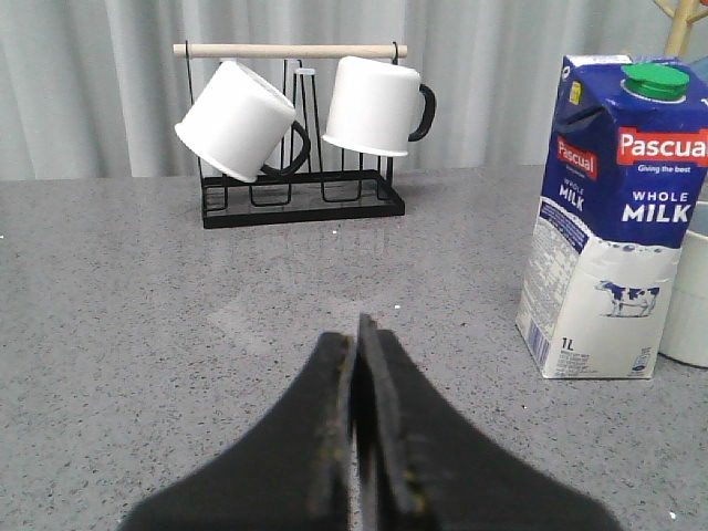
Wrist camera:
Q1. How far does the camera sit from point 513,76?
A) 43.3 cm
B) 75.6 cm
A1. B

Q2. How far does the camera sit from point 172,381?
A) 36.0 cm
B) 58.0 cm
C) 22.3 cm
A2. A

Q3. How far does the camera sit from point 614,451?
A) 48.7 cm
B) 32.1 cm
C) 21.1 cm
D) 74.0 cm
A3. B

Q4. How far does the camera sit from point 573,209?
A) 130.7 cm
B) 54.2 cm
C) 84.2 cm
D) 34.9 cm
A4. D

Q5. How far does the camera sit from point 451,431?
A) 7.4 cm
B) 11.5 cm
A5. A

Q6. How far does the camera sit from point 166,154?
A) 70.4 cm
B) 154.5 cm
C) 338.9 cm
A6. A

